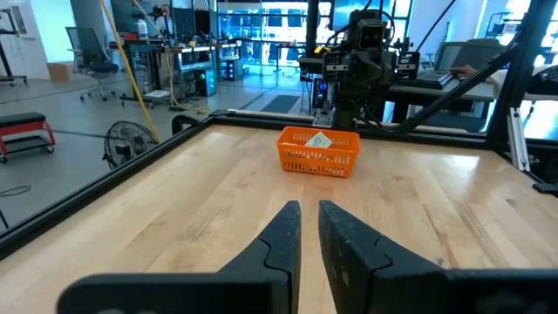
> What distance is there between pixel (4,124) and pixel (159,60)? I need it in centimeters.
231.7 centimeters
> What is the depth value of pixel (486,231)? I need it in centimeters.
37.8 centimeters
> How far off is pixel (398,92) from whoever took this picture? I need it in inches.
43.1 inches
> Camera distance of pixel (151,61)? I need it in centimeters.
429.4 centimeters
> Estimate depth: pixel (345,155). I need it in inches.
19.4 inches
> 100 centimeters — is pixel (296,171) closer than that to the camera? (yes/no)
Yes
